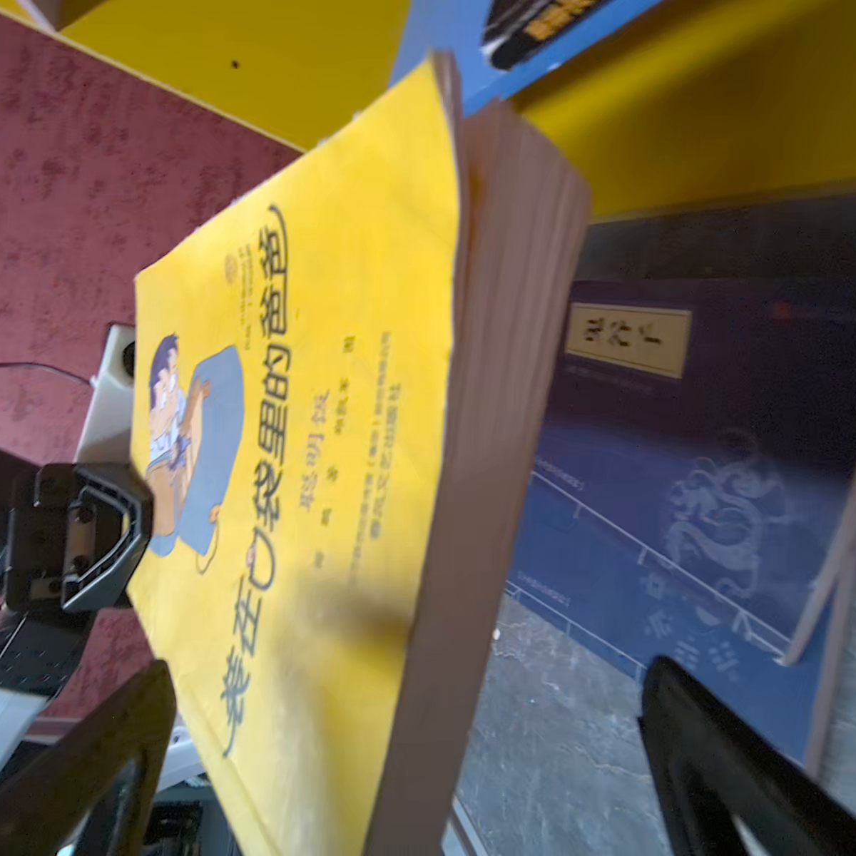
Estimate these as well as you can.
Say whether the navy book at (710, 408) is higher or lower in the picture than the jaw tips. Higher
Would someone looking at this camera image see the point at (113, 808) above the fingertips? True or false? False
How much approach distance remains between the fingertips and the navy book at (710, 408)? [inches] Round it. 5
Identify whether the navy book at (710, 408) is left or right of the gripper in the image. right
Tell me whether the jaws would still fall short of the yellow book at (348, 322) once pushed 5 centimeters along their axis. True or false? False
